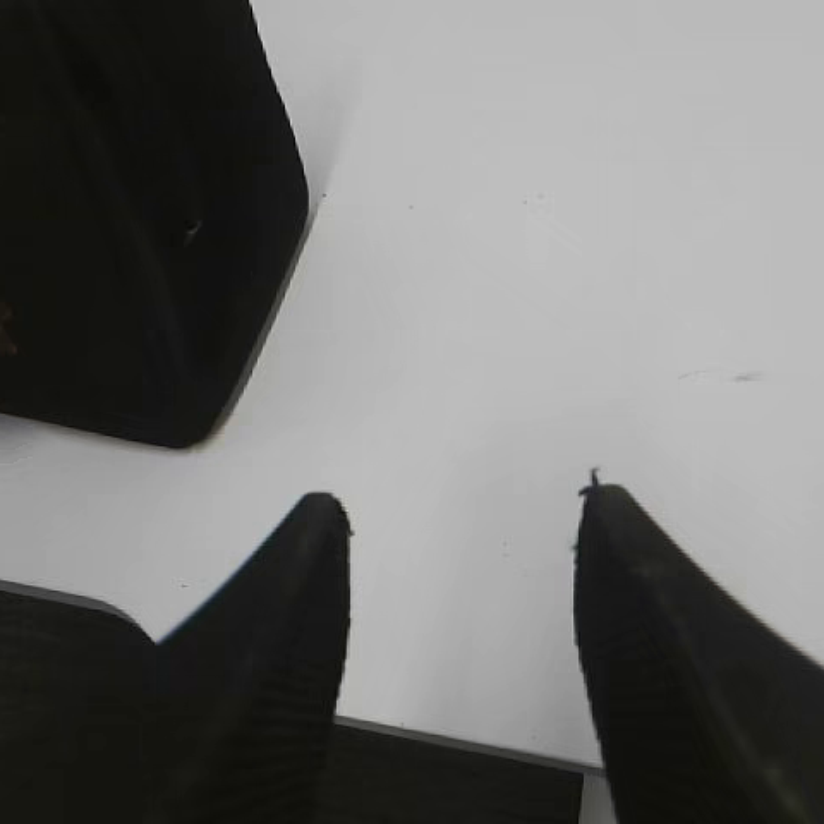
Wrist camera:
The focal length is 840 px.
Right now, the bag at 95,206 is 10 inches from the gripper tips.
